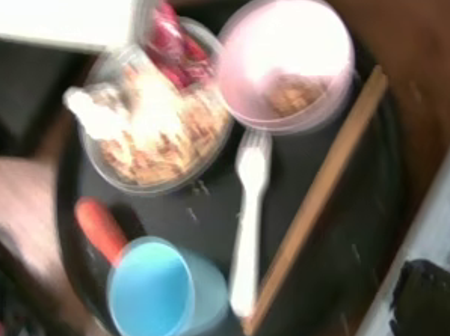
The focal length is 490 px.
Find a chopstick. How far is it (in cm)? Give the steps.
Position in the image: (369, 98)
Opposite edges: (246, 333), (382, 71)
Size in the image = √((382 - 246)² + (333 - 71)²) = 295 px
Real size ≈ 24.5 cm
Distance = focal length · real size / size in the image = 490 · 24.5 / 295 = 40.7 cm
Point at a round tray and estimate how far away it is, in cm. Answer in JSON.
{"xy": [325, 296], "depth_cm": 38.2}
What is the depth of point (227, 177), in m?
0.461
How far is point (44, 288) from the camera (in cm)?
53.7
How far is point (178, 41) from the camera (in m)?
0.506
